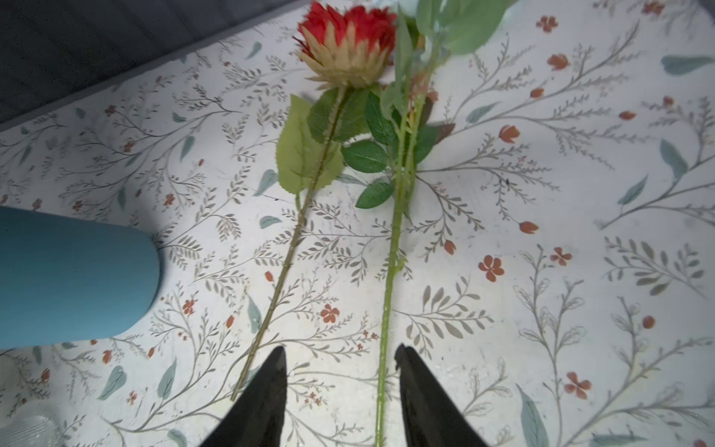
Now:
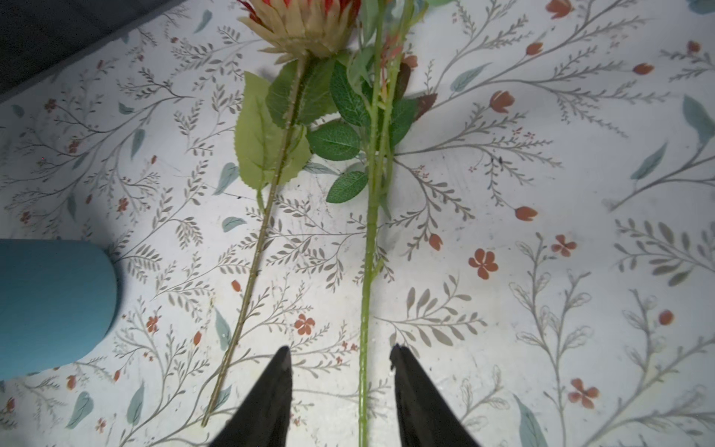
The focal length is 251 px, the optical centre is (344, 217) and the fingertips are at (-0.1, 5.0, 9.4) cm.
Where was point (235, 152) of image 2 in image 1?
[275, 161]
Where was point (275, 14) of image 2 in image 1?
[327, 52]
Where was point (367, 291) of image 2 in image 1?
[389, 286]
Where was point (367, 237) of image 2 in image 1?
[392, 239]
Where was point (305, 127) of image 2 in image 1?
[340, 143]
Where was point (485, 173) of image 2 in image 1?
[494, 192]
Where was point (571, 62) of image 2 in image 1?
[567, 106]
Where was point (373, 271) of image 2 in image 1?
[394, 270]
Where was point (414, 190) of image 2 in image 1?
[432, 202]
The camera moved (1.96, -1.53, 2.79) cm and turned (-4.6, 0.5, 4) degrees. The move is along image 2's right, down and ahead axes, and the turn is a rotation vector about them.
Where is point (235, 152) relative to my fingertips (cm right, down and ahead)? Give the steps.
Match in image 1: (275, 161)
Lens distortion: small
Corrected for the turn = (275, 161) rotated by (4.6, -0.5, -4) degrees = (267, 144)
Parallax in x = 267 - 235 = 32 px
Pixels from centre = 267 - 344 = -77 px
Depth = (focal length * move right - pixels from centre * move ahead) / parallax = (251 * 1.96 - (-77) * 2.79) / 32 = (491.96 - (-214.83)) / 32 = 706.79 / 32 = 22.1 cm
Right of the camera ≈ -9.6 cm
Down from the camera ≈ -5.3 cm
Offset = (right, down, depth) - fingertips = (-9.6, -5.3, 22.1) - (-0.1, 5.0, 9.4) = (-9.5, -10.3, 12.7) cm
If I closed now, would that point be between the fingertips? no
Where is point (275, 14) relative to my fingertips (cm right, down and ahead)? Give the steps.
Match in image 1: (327, 52)
Lens distortion: small
Corrected for the turn = (327, 52) rotated by (4.6, -0.5, -4) degrees = (311, 23)
Parallax in x = 311 - 275 = 36 px
Pixels from centre = 311 - 344 = -33 px
Depth = (focal length * move right - pixels from centre * move ahead) / parallax = (251 * 1.96 - (-33) * 2.79) / 36 = (491.96 - (-92.07)) / 36 = 584.03 / 36 = 16.2 cm
Right of the camera ≈ -4.4 cm
Down from the camera ≈ -12.3 cm
Offset = (right, down, depth) - fingertips = (-4.4, -12.3, 16.2) - (-0.1, 5.0, 9.4) = (-4.3, -17.3, 6.8) cm
If I closed now, would that point be between the fingertips? no
